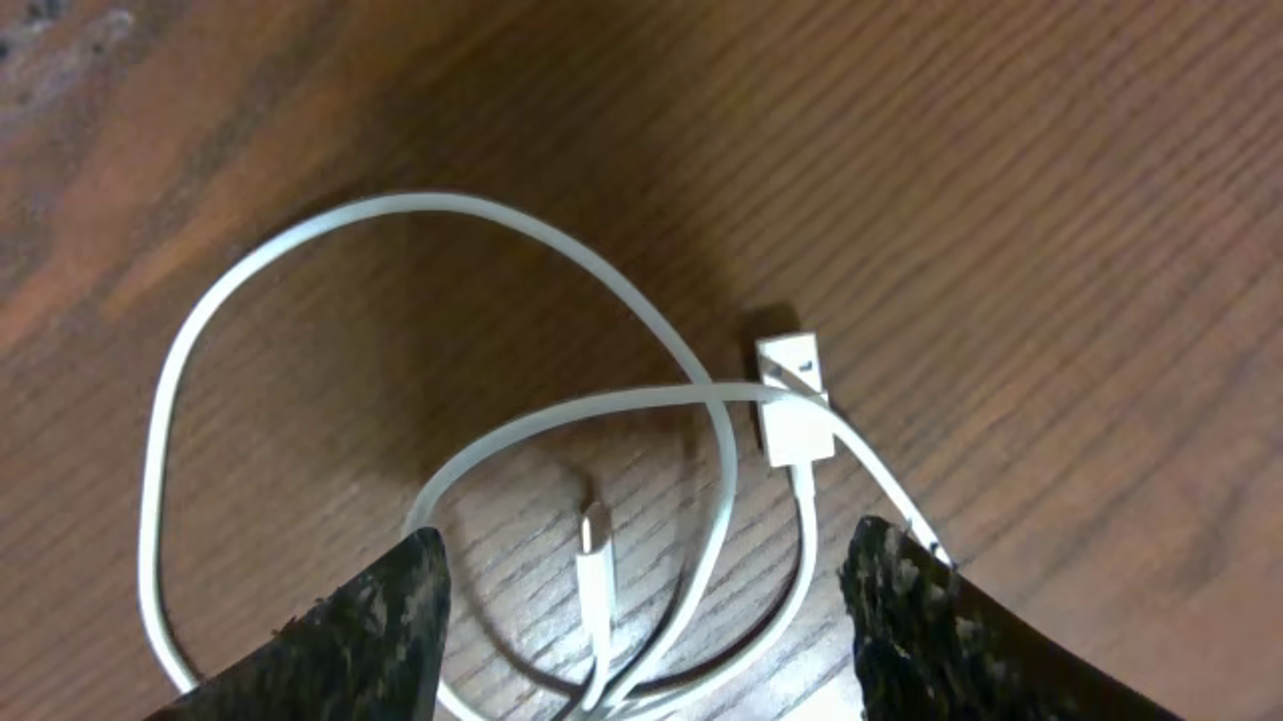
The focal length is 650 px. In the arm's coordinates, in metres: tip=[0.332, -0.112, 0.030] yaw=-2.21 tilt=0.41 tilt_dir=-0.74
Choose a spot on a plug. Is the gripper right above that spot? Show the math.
Plug: at (794, 437)
Where the gripper would land: (627, 522)
Gap right in the picture ≈ 0.033 m
Gap up in the picture ≈ 0.019 m
Picture right, in the arm's axes = (cos(yaw), sin(yaw)) = (cos(-2.21), sin(-2.21)) = (-0.597, -0.803)
Picture up, in the arm's axes = (-sin(yaw), cos(yaw)) = (0.803, -0.597)
Move = gap right × picture right + gap up × picture up = 0.033 × (-0.597, -0.803) + 0.019 × (0.803, -0.597) = (-0.004, -0.038) m
New position = tip + move = (0.332, -0.112) + (-0.004, -0.038) = (0.328, -0.150) m
Distance to move = √((-0.004)² + (-0.038)²) = 0.038 m
Lined up (within 0.02 m)? 0.038 ≥ 0.02, so no
